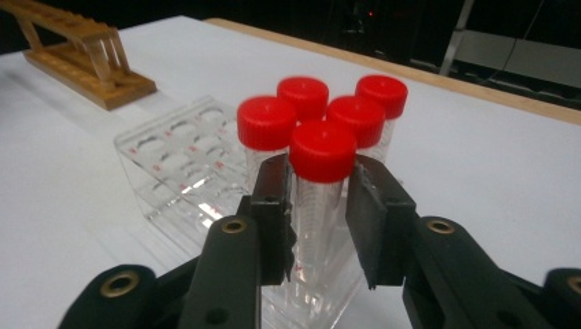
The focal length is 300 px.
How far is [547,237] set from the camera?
0.219 m

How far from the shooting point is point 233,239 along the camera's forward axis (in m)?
0.063

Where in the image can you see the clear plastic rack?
[174,161]

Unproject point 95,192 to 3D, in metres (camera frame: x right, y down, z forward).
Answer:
(-0.163, 0.024, 0.247)

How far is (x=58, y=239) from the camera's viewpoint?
8.30 inches

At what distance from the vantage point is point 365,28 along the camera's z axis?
1916mm

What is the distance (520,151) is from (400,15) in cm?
170.5

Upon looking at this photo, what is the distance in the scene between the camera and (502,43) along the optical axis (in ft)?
4.641

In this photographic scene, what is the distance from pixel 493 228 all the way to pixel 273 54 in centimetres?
40.7

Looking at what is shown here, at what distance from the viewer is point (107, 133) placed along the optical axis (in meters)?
0.314

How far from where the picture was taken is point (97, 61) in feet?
1.081

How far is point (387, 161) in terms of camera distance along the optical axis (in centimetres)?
28.6

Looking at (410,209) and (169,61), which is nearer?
(410,209)

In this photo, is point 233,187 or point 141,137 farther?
point 141,137

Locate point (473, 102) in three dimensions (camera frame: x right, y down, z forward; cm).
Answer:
(23.7, -8.0, 38.3)

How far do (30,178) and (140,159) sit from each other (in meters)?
0.165

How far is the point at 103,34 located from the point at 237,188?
0.275 meters

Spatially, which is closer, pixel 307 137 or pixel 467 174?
pixel 307 137
